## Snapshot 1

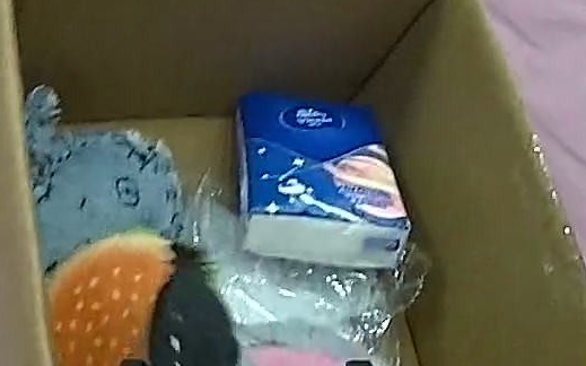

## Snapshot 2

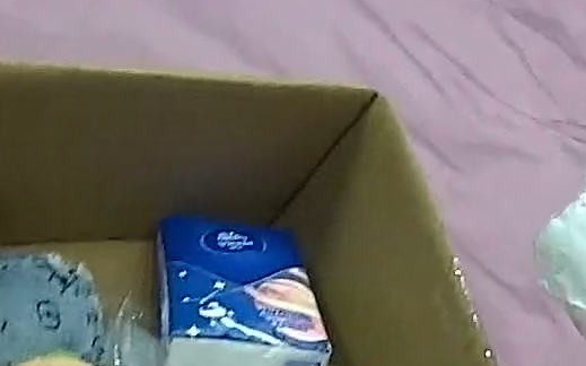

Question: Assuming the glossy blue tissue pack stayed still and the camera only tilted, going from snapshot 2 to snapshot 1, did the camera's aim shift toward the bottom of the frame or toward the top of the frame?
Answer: toward the bottom of the frame

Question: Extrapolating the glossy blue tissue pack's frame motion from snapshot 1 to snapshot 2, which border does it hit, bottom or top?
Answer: bottom

